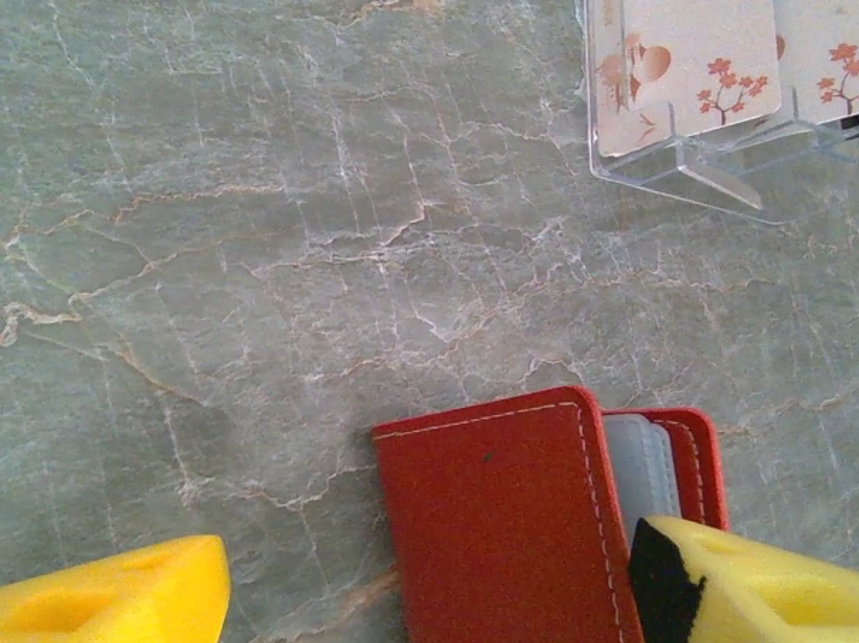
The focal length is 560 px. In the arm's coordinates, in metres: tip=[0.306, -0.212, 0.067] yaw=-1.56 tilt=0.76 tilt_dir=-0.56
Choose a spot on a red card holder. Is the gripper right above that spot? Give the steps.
Red card holder: pixel (491, 545)
Where the gripper would land: (331, 509)
Gap right in the picture ≈ 0.023 m
Gap up in the picture ≈ -0.005 m
Picture right, in the arm's axes = (cos(yaw), sin(yaw)) = (cos(-1.56), sin(-1.56)) = (0.011, -1.000)
Picture up, in the arm's axes = (-sin(yaw), cos(yaw)) = (1.000, 0.011)
Move = gap right · picture right + gap up · picture up = 0.023 · (0.011, -1.000) + (-0.005) · (1.000, 0.011) = (-0.005, -0.023) m
Target = tip + move = (0.306, -0.212) + (-0.005, -0.023) = (0.301, -0.235) m
Distance to move = √((-0.005)² + (-0.023)²) = 0.024 m
Lined up (within 0.02 m)? 0.024 ≥ 0.02, so no
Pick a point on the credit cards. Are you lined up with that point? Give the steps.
Credit cards: pixel (683, 64)
Where the gripper would land: (331, 509)
Gap right in the picture ≈ 0.106 m
Gap up in the picture ≈ 0.137 m
Picture right, in the arm's axes = (cos(yaw), sin(yaw)) = (cos(-1.56), sin(-1.56)) = (0.011, -1.000)
Picture up, in the arm's axes = (-sin(yaw), cos(yaw)) = (1.000, 0.011)
Move = gap right · picture right + gap up · picture up = 0.106 · (0.011, -1.000) + 0.137 · (1.000, 0.011) = (0.138, -0.104) m
Target = tip + move = (0.306, -0.212) + (0.138, -0.104) = (0.444, -0.316) m
Distance to move = √(0.138² + (-0.104)²) = 0.173 m
Lined up (within 0.02 m)? 0.173 ≥ 0.02, so no
